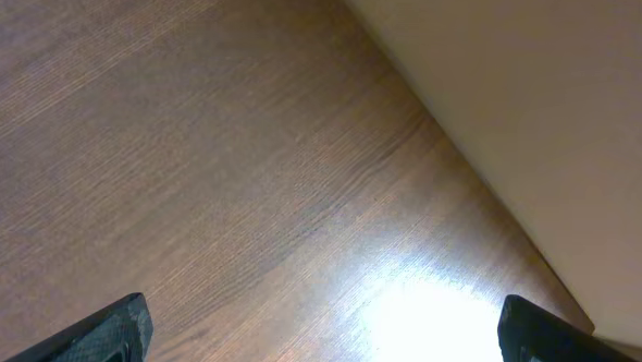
(1) From where this photo was taken, how far away is point x=519, y=91?
Solution: 0.346 m
(2) Distance from camera: which is greater, point x=155, y=329 or point x=408, y=237?
Solution: Point x=408, y=237
(3) What distance separates point x=621, y=344 from the camera?
Solution: 0.466 m
(4) What distance separates point x=467, y=242 from point x=572, y=164?
Solution: 0.156 m
(5) Of the two, point x=572, y=164 and point x=467, y=242, which one is farther back?
Solution: Point x=467, y=242
(6) what is distance of point x=28, y=232 to the camera
Solution: 0.340 m
(7) How far from point x=28, y=232 is point x=621, y=344?
Solution: 0.719 m
